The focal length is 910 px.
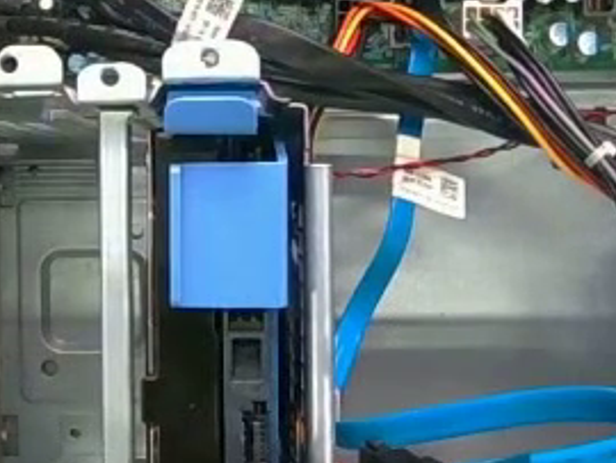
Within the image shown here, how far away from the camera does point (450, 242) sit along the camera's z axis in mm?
328

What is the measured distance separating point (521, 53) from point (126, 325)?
152 millimetres

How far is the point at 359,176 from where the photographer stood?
0.316 metres

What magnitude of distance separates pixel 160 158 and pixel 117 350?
1.43 inches

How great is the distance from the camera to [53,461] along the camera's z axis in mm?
312

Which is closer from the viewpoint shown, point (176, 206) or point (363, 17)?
point (176, 206)

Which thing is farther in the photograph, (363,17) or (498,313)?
(498,313)

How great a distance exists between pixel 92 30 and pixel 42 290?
10.3 centimetres

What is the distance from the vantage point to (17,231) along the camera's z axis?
308mm

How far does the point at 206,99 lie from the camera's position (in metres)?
0.158

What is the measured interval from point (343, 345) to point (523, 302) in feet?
0.333

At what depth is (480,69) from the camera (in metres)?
0.254

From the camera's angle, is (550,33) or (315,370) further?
(550,33)

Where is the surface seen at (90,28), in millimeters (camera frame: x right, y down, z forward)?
(-62, -58, 251)

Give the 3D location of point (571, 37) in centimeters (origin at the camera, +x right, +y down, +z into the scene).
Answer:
(8.6, -6.4, 30.4)

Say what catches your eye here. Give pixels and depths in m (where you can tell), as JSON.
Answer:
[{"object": "disk", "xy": [256, 379], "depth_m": 0.171}, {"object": "blue data cable", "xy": [516, 445]}]

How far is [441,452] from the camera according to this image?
0.332 m

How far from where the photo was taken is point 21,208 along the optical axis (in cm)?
30.8
